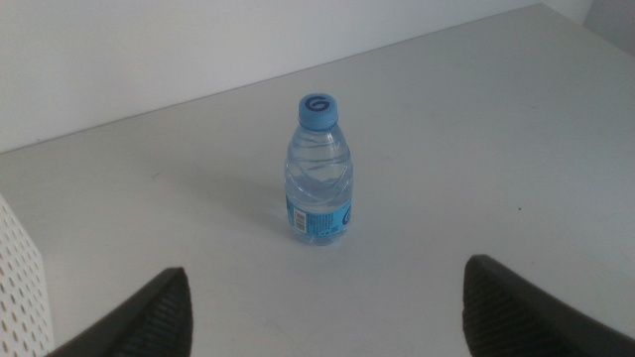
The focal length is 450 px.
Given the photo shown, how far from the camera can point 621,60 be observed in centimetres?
68.3

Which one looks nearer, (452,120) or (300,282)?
(300,282)

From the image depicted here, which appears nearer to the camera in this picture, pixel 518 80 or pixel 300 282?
pixel 300 282

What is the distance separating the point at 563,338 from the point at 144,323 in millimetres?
77

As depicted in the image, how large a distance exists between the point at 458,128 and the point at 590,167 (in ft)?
0.516

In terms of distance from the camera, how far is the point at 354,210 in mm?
498

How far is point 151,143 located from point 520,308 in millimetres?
548

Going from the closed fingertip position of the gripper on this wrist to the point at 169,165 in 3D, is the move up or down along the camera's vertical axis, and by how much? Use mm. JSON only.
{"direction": "up", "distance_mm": 47}

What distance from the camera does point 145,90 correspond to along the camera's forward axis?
1.929 feet

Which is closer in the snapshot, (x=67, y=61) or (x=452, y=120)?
(x=67, y=61)

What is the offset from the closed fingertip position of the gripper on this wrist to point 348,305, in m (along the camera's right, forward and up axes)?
(0.026, 0.302, -0.088)

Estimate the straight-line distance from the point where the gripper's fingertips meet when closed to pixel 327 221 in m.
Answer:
0.313

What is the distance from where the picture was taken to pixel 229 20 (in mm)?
569

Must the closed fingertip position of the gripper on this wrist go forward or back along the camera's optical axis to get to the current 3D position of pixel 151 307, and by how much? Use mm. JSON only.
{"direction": "back", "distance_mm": 27}

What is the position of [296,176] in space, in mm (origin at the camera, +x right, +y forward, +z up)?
(-18, 397, 2)

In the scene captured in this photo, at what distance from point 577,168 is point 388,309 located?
30.1 cm

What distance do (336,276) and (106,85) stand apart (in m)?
0.370

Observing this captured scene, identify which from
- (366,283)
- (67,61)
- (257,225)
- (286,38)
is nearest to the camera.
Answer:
(366,283)

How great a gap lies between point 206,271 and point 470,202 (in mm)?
293

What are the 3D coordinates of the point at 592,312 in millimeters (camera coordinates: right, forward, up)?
(253, 413, -123)

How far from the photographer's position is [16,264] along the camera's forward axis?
0.378 meters

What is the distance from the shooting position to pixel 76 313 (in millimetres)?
418

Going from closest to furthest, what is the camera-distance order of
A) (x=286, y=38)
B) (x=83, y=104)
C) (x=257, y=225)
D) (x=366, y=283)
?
(x=366, y=283)
(x=257, y=225)
(x=83, y=104)
(x=286, y=38)

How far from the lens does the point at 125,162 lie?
0.551 metres

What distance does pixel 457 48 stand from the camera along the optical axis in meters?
0.710

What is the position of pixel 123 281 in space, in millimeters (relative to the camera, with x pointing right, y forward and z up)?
(-189, 441, -100)

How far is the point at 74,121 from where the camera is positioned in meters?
0.576
